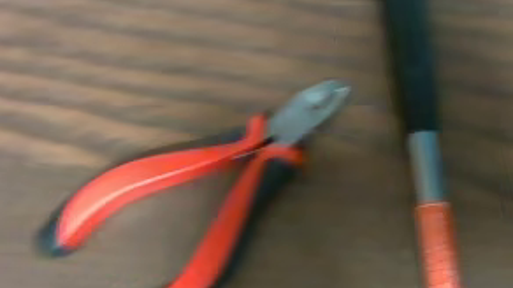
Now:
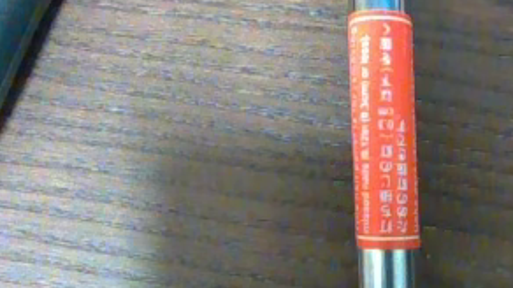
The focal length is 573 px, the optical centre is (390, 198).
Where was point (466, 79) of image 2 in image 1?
[471, 228]
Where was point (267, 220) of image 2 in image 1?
out of view
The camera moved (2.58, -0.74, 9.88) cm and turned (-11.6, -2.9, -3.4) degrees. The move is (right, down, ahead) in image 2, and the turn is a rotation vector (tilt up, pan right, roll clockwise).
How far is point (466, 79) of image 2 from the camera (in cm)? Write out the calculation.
Same point in image 1: (471, 228)
Lens distortion: small
With the camera's turn undone = (471, 228) rotated by (11.6, 2.9, 3.4) degrees = (503, 117)
Disparity in y = 117 − 79 = 38 px
Pixels from centre = 117 − 198 = -81 px
Depth = (focal length × move down − pixels from centre × move ahead) ÷ disparity = (573 × (-0.74) − (-81) × 9.88) ÷ 38 = (-424.02 − (-800.28)) ÷ 38 = 376.26 ÷ 38 = 9.9 cm
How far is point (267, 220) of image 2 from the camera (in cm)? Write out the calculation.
Same point in image 1: out of view, so can't triangulate
Depth by eye ≈ 9.9 cm
